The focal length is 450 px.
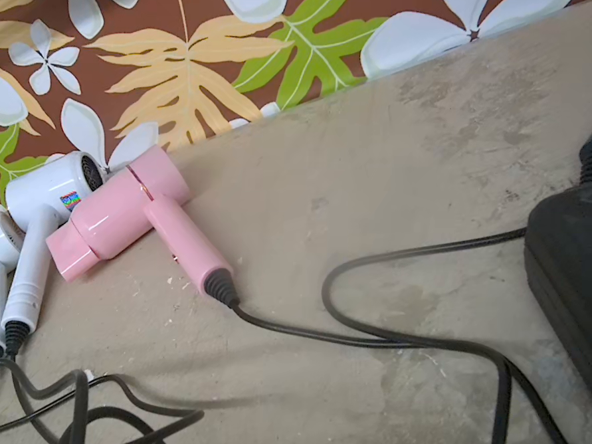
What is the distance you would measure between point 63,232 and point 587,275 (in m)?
0.42

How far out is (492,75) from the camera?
0.48 m

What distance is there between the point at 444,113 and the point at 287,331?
0.841 ft

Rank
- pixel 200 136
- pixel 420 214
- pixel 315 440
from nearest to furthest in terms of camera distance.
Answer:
pixel 315 440, pixel 420 214, pixel 200 136

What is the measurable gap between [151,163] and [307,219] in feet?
0.56

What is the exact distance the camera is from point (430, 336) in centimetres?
29.6

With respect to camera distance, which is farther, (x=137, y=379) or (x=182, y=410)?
(x=137, y=379)

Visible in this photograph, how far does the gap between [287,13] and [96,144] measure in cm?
32.3

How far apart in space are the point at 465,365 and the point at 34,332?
0.38 meters

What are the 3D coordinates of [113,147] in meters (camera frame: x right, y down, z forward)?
(-0.277, -0.106, 0.638)

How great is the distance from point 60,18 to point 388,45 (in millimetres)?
402

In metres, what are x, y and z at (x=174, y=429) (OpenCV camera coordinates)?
(-0.084, 0.134, 0.292)

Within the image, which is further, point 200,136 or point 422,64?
point 200,136

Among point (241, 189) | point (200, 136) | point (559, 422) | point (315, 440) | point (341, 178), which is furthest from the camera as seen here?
point (200, 136)

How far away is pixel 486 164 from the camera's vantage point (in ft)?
1.28

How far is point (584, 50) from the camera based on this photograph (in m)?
0.46

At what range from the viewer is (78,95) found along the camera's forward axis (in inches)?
23.13

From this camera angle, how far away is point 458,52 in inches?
20.81

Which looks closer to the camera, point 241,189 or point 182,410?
point 182,410

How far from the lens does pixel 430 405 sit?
0.27 metres

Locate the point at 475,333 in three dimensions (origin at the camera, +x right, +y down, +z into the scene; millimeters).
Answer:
(101, 63, 291)

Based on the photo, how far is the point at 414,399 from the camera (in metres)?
0.27

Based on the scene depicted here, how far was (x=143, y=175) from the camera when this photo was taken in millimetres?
436
